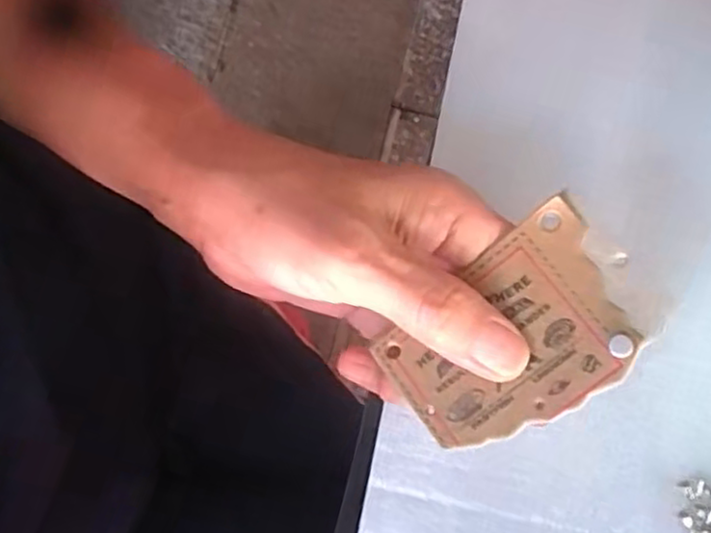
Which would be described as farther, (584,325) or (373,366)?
(373,366)

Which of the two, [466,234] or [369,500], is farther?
[369,500]

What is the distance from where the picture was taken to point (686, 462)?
0.262 m

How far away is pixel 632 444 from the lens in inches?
10.45

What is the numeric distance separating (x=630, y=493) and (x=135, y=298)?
26.2 cm

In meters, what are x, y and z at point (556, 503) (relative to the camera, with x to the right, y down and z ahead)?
(0.075, 0.088, 0.262)

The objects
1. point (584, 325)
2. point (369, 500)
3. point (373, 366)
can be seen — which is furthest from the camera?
point (369, 500)

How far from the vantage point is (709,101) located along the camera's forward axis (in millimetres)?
290

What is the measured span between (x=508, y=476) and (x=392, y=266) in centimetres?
10.8

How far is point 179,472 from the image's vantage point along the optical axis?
1.417ft

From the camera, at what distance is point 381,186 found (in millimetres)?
223

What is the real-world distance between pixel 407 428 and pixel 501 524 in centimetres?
4.9

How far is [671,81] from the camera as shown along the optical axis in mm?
294

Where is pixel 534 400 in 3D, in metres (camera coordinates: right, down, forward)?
(0.055, 0.042, 0.217)

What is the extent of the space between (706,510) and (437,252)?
0.140 m

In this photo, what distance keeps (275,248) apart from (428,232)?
4.9cm

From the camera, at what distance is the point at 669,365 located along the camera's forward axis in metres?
0.273

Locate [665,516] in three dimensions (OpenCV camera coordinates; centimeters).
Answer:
(11.3, 9.1, 25.7)

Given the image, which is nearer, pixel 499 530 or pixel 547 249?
pixel 547 249

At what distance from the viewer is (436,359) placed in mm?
230

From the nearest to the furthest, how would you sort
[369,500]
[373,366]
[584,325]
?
[584,325] → [373,366] → [369,500]

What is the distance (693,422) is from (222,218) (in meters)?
0.191

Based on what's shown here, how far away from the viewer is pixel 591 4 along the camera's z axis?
1.002 feet
